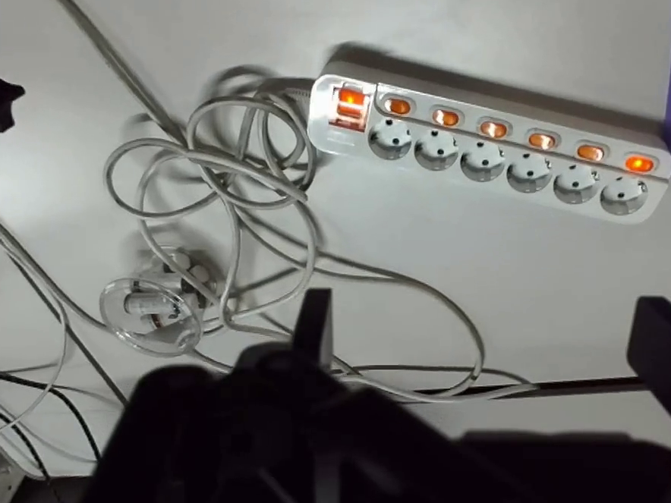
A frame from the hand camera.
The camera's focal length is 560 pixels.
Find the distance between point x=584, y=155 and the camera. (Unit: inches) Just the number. 18.0
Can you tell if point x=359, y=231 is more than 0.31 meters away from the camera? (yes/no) yes
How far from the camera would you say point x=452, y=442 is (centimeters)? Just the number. 8.4
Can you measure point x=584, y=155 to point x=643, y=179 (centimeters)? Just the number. 5.4
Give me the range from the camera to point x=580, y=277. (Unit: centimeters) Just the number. 57.1
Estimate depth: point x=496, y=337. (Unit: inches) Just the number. 25.3
